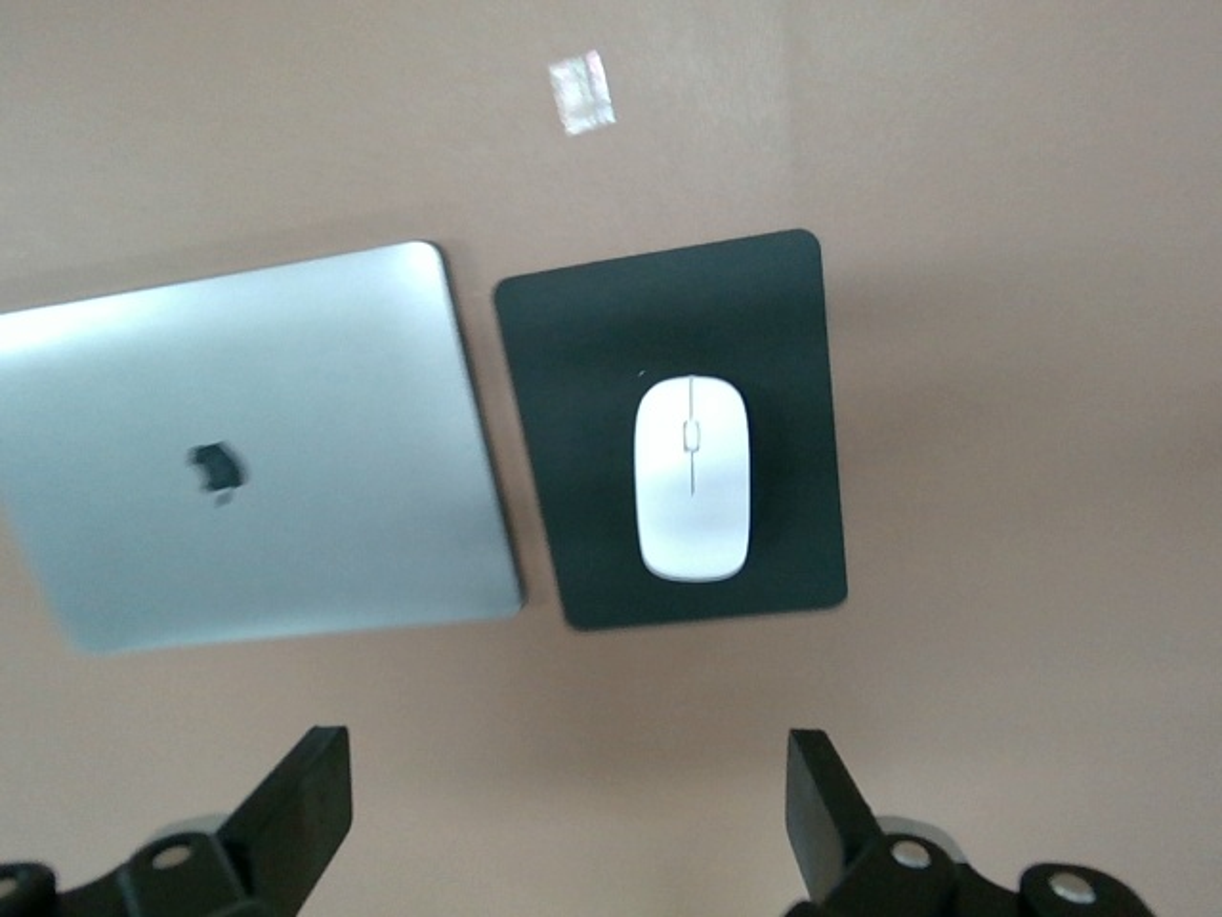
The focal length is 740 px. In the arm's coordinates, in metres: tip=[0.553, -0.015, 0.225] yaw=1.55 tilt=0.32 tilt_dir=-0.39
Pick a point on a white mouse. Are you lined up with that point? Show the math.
White mouse: at (694, 444)
Spot straight below the gripper: (648, 421)
Gap right in the picture ~ 0.023 m
Gap up in the picture ~ -0.010 m
Picture right, in the arm's axes = (cos(yaw), sin(yaw)) = (cos(1.55), sin(1.55)) = (0.021, 1.000)
Picture up, in the arm's axes = (-sin(yaw), cos(yaw)) = (-1.000, 0.021)
Move = gap right * picture right + gap up * picture up = 0.023 * (0.021, 1.000) + (-0.010) * (-1.000, 0.021) = (0.010, 0.023) m
Target = tip + move = (0.553, -0.015) + (0.010, 0.023) = (0.563, 0.008) m
Length of the move = sqrt(0.010**2 + 0.023**2) = 0.025 m
Lined up (within 0.02 m)? 0.025 >= 0.02, so no
